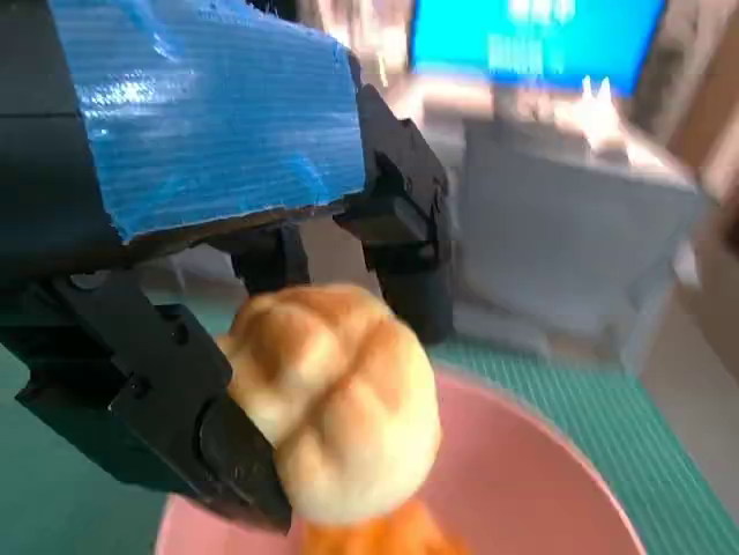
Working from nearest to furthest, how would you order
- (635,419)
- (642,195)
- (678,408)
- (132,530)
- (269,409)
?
(269,409)
(132,530)
(635,419)
(642,195)
(678,408)

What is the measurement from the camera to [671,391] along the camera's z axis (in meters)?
1.596

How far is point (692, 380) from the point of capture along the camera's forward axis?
1.669 meters

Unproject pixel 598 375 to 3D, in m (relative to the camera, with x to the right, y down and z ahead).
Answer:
(0.234, 0.096, 0.456)

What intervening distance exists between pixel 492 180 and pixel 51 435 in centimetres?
80.7

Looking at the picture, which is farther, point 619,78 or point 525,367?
point 619,78

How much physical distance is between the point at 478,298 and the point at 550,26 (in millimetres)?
599

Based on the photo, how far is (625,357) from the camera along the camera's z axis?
109.2cm

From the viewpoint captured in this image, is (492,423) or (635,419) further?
(635,419)

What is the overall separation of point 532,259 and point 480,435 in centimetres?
78.2

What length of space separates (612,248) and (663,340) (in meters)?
1.228

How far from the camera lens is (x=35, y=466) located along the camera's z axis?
28.2 centimetres

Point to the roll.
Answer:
[341,405]

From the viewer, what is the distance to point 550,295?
3.369 ft

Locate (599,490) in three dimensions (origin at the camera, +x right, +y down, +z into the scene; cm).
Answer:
(11.6, 10.5, 22.5)

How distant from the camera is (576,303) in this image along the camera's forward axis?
40.64 inches

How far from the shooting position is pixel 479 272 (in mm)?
1017

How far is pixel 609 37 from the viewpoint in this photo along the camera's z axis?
3.137ft
